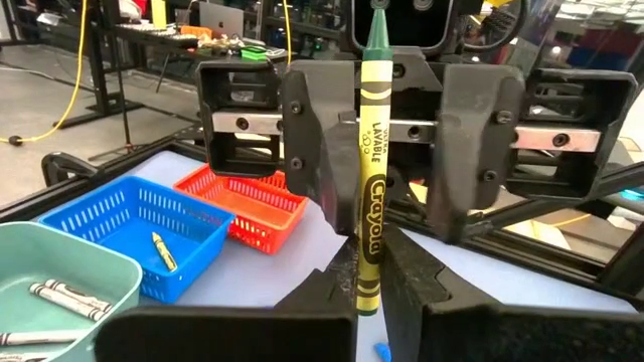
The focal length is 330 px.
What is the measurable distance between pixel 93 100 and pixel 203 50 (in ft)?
5.190

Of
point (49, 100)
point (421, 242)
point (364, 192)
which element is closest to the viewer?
point (364, 192)

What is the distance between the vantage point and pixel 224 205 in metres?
0.464

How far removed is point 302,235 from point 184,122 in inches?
103.47

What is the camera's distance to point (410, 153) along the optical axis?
0.159 metres

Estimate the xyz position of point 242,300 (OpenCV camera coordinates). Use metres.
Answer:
(-0.086, 0.120, 0.338)

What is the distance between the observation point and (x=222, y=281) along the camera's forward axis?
13.96 inches

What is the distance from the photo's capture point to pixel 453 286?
66mm

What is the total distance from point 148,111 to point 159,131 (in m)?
0.465

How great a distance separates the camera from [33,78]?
9.584 ft

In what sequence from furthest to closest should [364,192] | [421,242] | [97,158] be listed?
[97,158], [421,242], [364,192]

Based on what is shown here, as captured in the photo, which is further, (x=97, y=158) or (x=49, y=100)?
(x=49, y=100)

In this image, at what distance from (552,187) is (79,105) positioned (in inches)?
128.86

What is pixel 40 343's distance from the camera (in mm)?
262

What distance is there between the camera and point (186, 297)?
32.9 cm

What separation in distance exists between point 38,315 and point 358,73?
34.3 cm

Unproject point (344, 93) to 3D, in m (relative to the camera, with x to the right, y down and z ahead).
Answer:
(0.008, -0.036, 0.128)

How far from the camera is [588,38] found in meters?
2.740

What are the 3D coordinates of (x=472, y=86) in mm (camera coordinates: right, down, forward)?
(56, -37, 123)

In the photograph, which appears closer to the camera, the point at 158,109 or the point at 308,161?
the point at 308,161

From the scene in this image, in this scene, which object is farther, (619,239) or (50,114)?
(50,114)

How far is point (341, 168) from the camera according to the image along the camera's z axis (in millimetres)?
88

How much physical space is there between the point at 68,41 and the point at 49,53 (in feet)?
1.253
